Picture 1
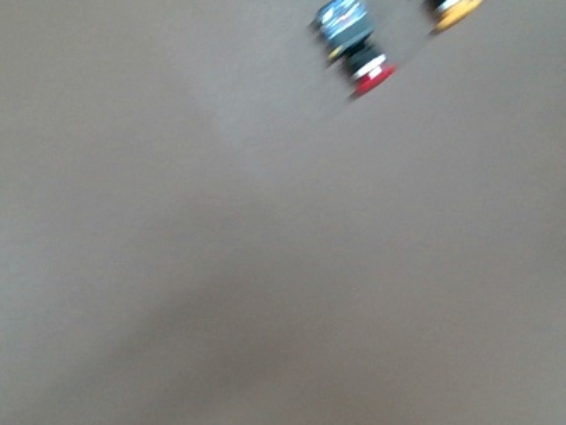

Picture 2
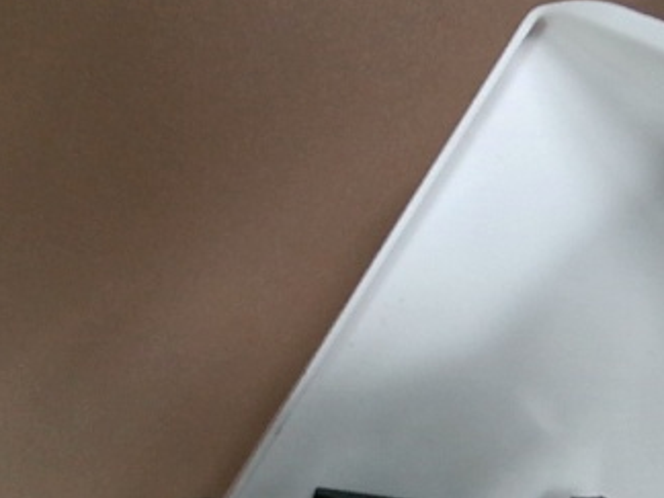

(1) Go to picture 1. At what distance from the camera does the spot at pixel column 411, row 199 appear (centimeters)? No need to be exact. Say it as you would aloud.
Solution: Fifty-two centimetres.
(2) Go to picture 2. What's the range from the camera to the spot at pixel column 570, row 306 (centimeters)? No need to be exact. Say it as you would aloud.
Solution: Sixteen centimetres.
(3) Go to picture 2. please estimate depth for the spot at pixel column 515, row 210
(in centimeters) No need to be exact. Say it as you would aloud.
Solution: Fifteen centimetres.
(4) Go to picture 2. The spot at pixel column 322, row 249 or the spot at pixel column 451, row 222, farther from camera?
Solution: The spot at pixel column 322, row 249.
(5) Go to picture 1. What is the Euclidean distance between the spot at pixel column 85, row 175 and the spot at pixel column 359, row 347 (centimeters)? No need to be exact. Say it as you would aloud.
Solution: Thirty-one centimetres.
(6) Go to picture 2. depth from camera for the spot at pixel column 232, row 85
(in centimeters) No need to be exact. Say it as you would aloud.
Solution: Twenty-three centimetres.
